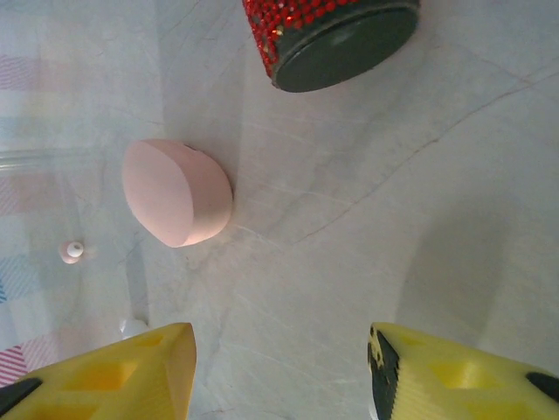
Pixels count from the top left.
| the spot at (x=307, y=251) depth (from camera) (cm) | 13 |
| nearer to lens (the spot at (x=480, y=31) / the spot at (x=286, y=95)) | spot at (x=480, y=31) |
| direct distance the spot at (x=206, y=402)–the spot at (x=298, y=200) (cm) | 15 |
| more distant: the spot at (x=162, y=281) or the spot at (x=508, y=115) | spot at (x=162, y=281) |
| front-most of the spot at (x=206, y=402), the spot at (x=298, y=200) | spot at (x=298, y=200) |
